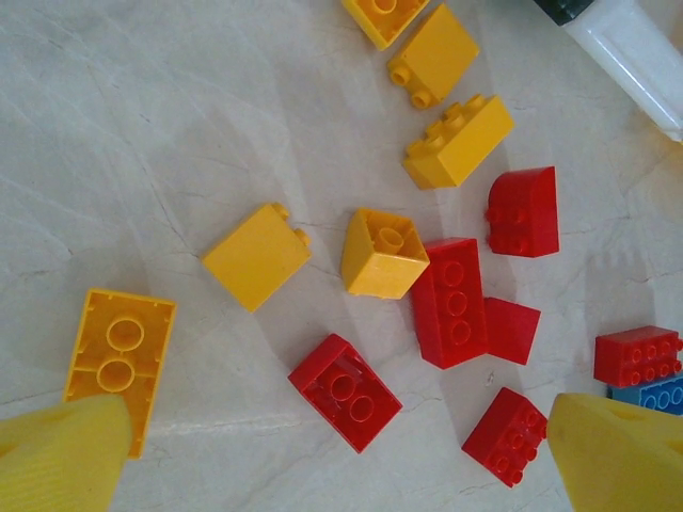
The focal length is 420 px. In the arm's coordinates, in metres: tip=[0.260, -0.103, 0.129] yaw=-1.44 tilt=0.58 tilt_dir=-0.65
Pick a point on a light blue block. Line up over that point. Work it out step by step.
Light blue block: pixel (663, 395)
Going straight down, the gripper lands at: (236, 321)
Offset right in the picture ~ 0.297 m
Offset up in the picture ~ -0.078 m
Picture right, in the arm's axes = (cos(yaw), sin(yaw)) = (cos(-1.44), sin(-1.44)) = (0.130, -0.991)
Picture up, in the arm's axes = (-sin(yaw), cos(yaw)) = (0.991, 0.130)
Move = offset right * picture right + offset up * picture up = 0.297 * (0.130, -0.991) + (-0.078) * (0.991, 0.130) = (-0.039, -0.304) m
Target = tip + move = (0.260, -0.103) + (-0.039, -0.304) = (0.221, -0.407) m
Distance to move = sqrt((-0.039)**2 + (-0.304)**2) = 0.306 m
Lined up to begin with (within 0.02 m)? 0.306 >= 0.02, so no
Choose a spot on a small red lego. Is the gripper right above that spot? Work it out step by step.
Small red lego: pixel (523, 196)
Going straight down, the gripper lands at: (236, 321)
Offset right in the picture ~ 0.147 m
Offset up in the picture ~ 0.059 m
Picture right, in the arm's axes = (cos(yaw), sin(yaw)) = (cos(-1.44), sin(-1.44)) = (0.130, -0.991)
Picture up, in the arm's axes = (-sin(yaw), cos(yaw)) = (0.991, 0.130)
Move = offset right * picture right + offset up * picture up = 0.147 * (0.130, -0.991) + 0.059 * (0.991, 0.130) = (0.078, -0.138) m
Target = tip + move = (0.260, -0.103) + (0.078, -0.138) = (0.338, -0.241) m
Distance to move = sqrt(0.078**2 + (-0.138)**2) = 0.159 m
Lined up (within 0.02 m)? 0.159 >= 0.02, so no
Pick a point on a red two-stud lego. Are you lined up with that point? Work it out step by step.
Red two-stud lego: pixel (337, 383)
Going straight down, the gripper lands at: (236, 321)
Offset right in the picture ~ 0.043 m
Offset up in the picture ~ -0.031 m
Picture right, in the arm's axes = (cos(yaw), sin(yaw)) = (cos(-1.44), sin(-1.44)) = (0.130, -0.991)
Picture up, in the arm's axes = (-sin(yaw), cos(yaw)) = (0.991, 0.130)
Move = offset right * picture right + offset up * picture up = 0.043 * (0.130, -0.991) + (-0.031) * (0.991, 0.130) = (-0.025, -0.047) m
Target = tip + move = (0.260, -0.103) + (-0.025, -0.047) = (0.235, -0.150) m
Distance to move = sqrt((-0.025)**2 + (-0.047)**2) = 0.053 m
Lined up (within 0.02 m)? 0.053 >= 0.02, so no
